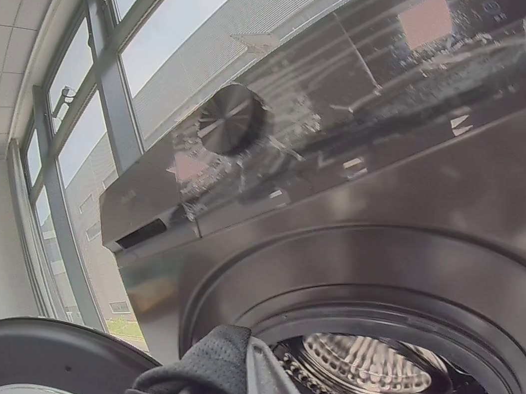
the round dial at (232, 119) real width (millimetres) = 61
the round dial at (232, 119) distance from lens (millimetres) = 197
